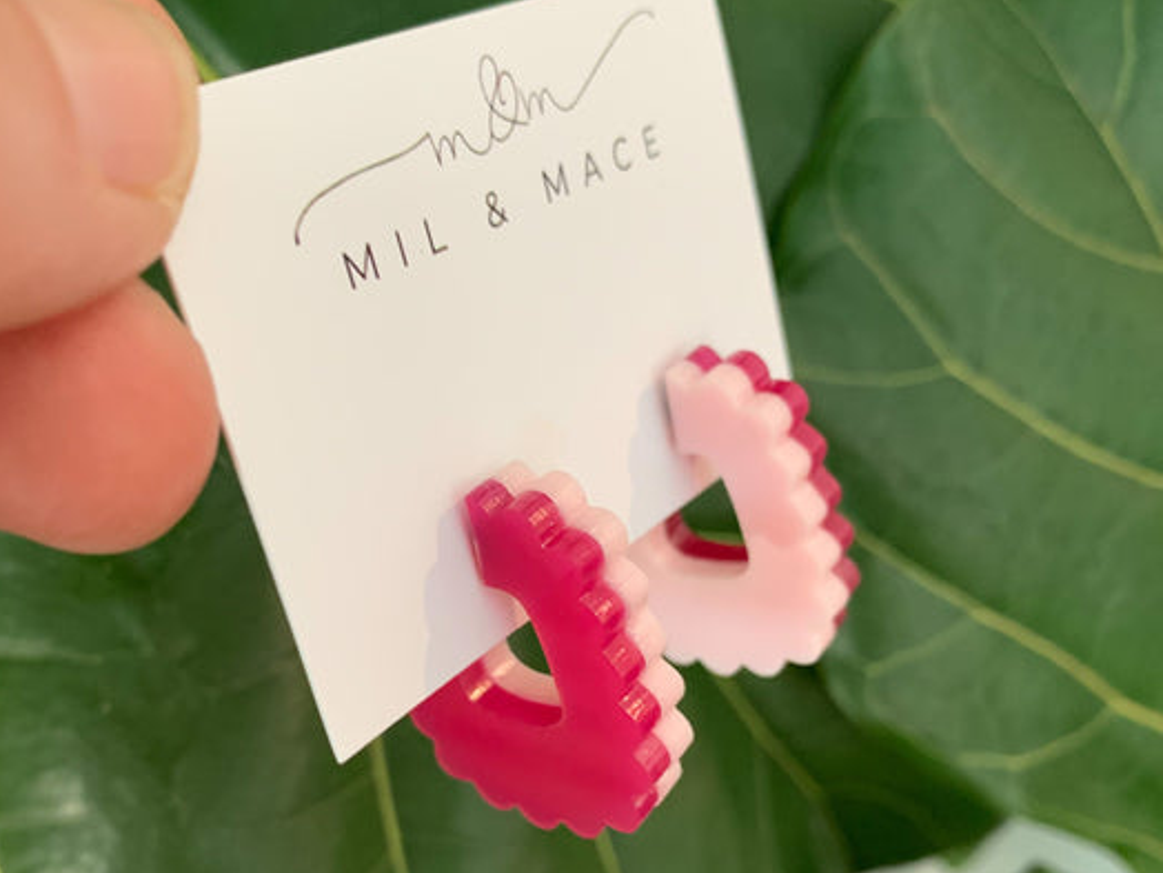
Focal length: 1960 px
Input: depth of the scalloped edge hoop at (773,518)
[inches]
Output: 6.7 inches
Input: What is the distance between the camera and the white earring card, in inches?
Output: 6.1 inches
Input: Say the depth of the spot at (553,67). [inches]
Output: 6.5 inches
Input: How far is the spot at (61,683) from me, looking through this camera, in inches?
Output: 6.8 inches
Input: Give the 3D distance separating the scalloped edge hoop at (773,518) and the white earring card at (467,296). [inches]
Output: 1.4 inches
